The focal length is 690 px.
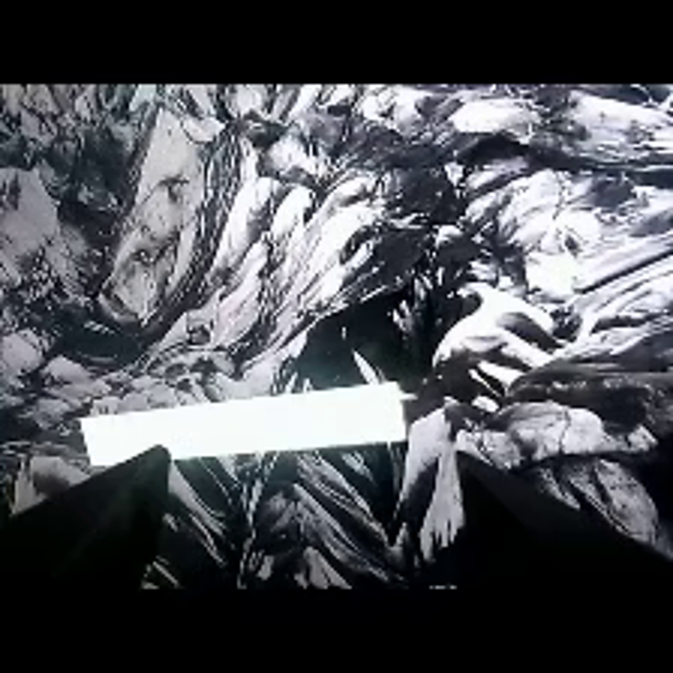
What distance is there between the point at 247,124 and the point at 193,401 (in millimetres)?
148

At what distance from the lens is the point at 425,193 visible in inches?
12.59

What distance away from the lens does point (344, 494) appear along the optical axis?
36.0 centimetres

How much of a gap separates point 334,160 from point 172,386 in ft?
0.491

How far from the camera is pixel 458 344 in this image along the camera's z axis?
0.325m

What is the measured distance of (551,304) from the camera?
12.10 inches

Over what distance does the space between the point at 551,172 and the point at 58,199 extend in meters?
0.261

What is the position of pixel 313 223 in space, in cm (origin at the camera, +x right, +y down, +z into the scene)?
(1.0, -7.4, 34.1)

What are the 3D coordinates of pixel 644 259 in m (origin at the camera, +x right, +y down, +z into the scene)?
(0.148, -0.048, 0.292)

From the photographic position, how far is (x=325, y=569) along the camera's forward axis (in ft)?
1.219

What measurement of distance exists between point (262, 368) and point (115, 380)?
9.3 centimetres

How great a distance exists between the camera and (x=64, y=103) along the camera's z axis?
379 mm

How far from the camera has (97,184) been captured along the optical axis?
0.380 meters

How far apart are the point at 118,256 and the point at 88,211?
0.101 ft

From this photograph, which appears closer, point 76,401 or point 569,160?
point 569,160

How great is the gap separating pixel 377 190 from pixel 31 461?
0.876 ft

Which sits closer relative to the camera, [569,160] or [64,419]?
[569,160]

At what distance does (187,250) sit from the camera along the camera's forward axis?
36.8 cm

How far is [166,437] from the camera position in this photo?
0.392 metres

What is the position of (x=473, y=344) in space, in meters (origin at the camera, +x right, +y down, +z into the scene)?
(0.084, -0.014, 0.322)
